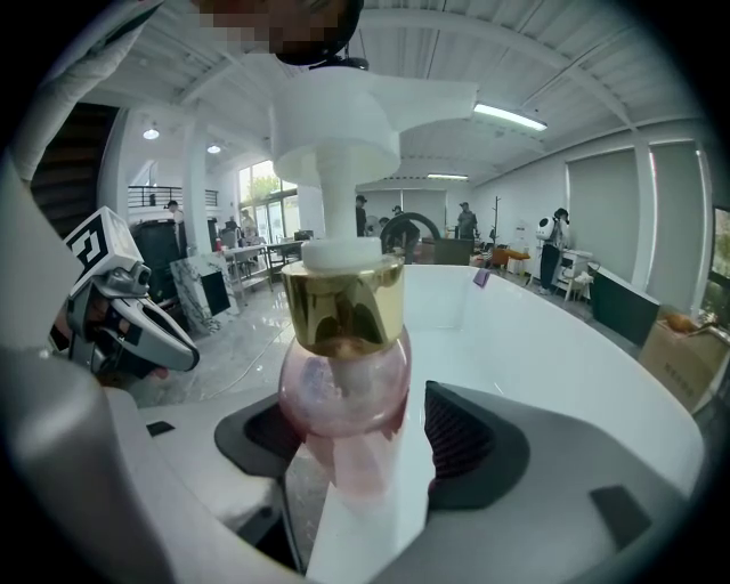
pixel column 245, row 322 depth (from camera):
170 centimeters.
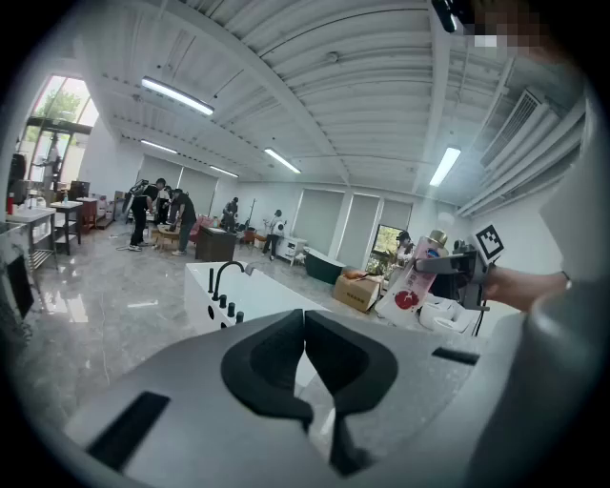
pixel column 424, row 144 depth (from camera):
157 centimeters.
